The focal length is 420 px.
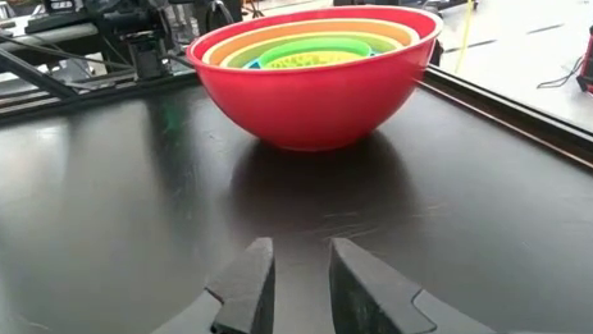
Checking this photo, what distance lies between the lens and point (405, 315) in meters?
0.067

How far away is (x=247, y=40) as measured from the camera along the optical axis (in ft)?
1.648

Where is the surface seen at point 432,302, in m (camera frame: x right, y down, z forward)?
(0.023, 0.023, 0.071)

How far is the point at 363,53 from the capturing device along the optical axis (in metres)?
0.480

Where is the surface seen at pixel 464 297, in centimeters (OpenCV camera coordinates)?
(10.3, 8.1, 26.6)

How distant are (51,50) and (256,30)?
0.312 m

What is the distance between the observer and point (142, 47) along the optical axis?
612 mm

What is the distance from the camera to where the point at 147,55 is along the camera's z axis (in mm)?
619

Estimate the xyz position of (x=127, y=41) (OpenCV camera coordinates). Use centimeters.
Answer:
(-24.8, -18.4, 59.4)

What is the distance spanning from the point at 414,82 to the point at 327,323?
243mm

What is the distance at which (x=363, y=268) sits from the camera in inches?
3.42

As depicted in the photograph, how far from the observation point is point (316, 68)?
33.5 centimetres

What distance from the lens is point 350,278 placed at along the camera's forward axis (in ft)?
0.287

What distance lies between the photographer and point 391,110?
0.404 metres
